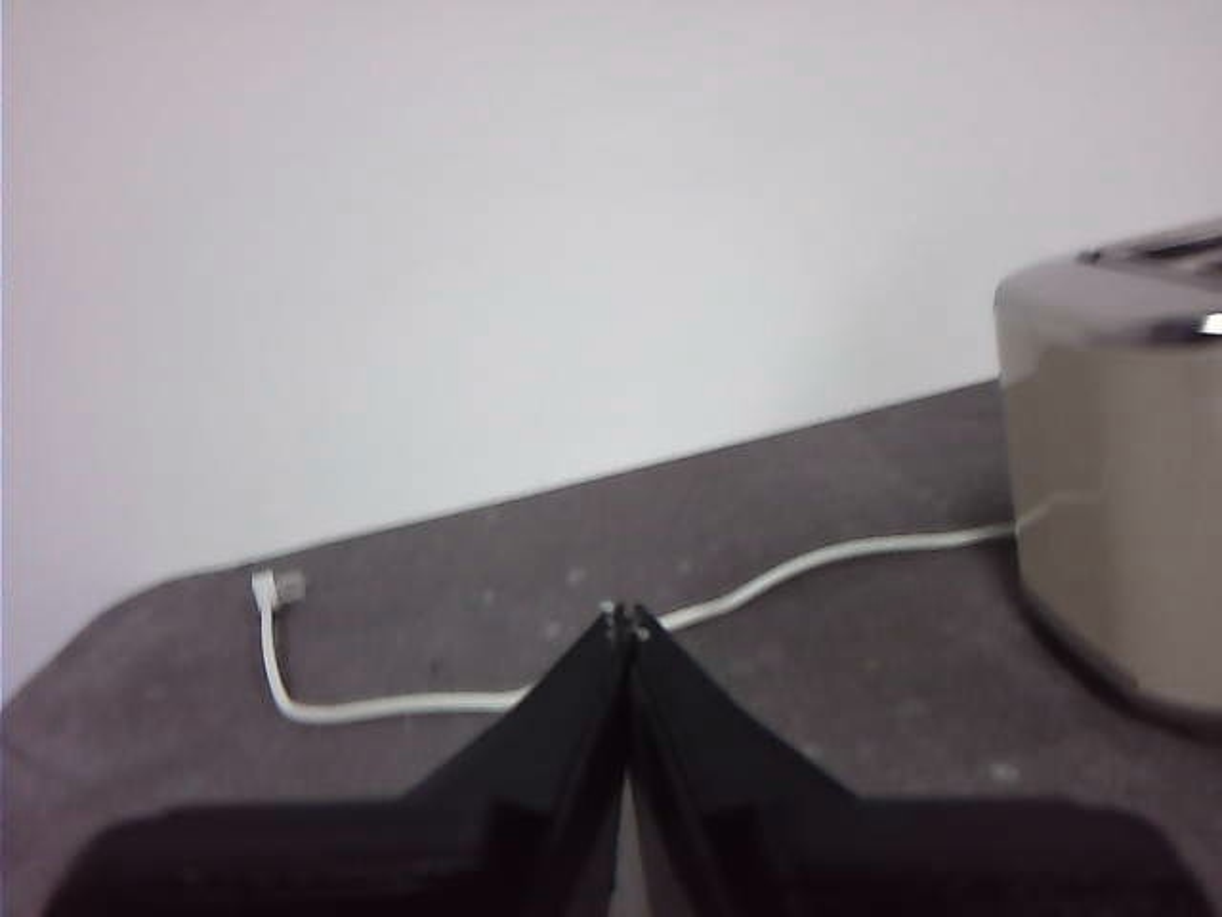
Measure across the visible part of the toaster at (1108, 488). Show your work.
Real size ≈ 19.4 cm
Endpoints: (1108, 245), (1108, 679)
Size in pixels = 679 - 245 = 434 px
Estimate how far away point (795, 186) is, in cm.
74.3
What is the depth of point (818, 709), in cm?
42.5
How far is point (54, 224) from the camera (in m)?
0.685
